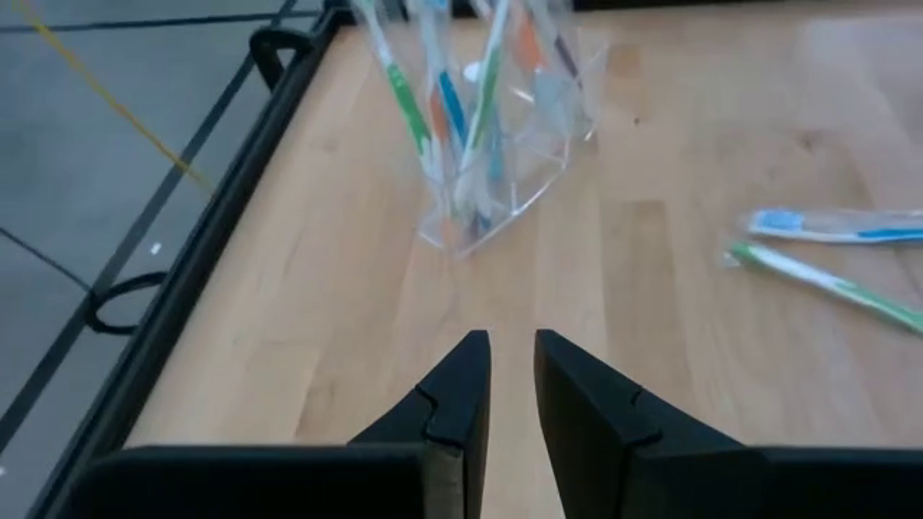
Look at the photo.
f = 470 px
I need to move sideways to line up with the green toothbrush @ column 754, row 254, and the move is 0.181 meters to the right.
Moving straight along its axis, the tool tip reaches the level of the green toothbrush @ column 754, row 254 after 0.195 meters.
